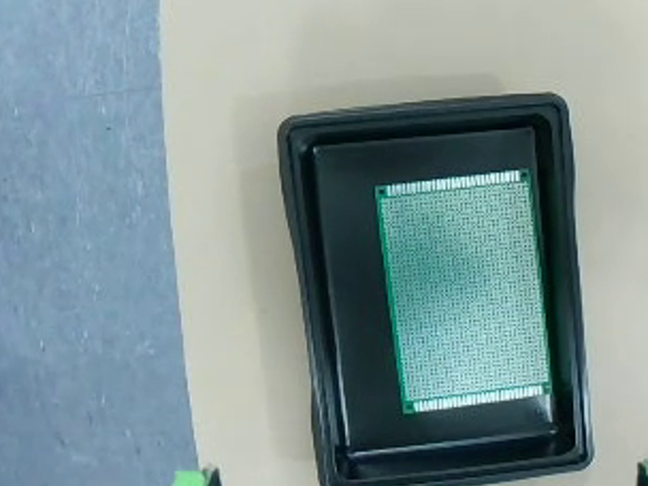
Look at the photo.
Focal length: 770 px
Let's figure out how wide the black tray at pixel (342, 158) is. Answer in metres.
Answer:
0.13
how long is the black tray at pixel (342, 158)
Answer in metres.
Answer:
0.19
How far is the black tray at pixel (342, 158) from me, looking through this camera? Answer in metres.
Answer:
0.38
